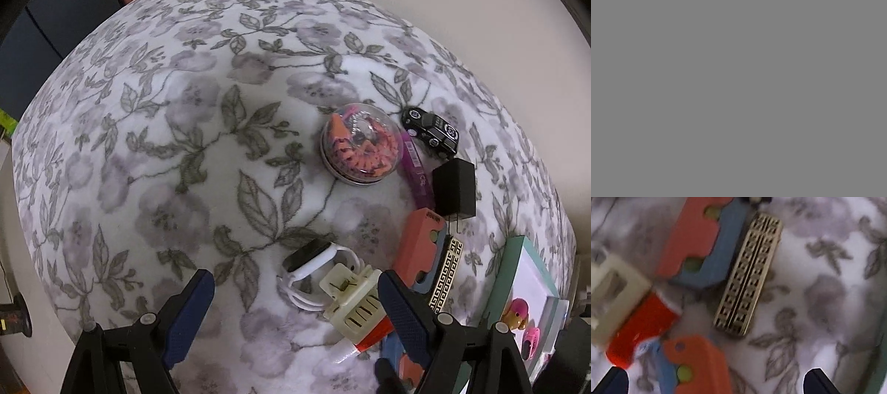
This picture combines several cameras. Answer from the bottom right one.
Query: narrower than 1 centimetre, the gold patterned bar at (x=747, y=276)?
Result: No
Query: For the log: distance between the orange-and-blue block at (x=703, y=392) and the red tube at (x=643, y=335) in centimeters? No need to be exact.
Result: 5 centimetres or so.
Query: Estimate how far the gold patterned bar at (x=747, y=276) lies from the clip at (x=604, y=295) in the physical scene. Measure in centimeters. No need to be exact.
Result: Roughly 9 centimetres in a straight line.
